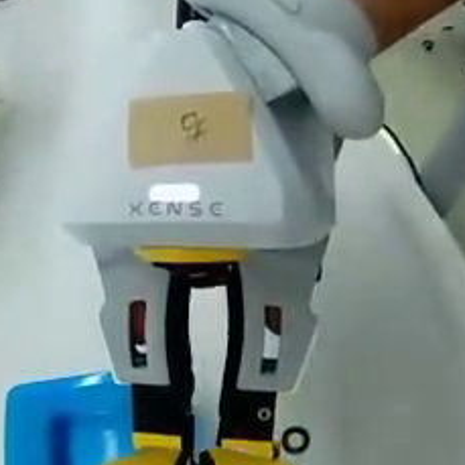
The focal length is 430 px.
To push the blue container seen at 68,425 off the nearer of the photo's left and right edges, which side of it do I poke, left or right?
right
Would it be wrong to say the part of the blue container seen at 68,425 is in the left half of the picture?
no
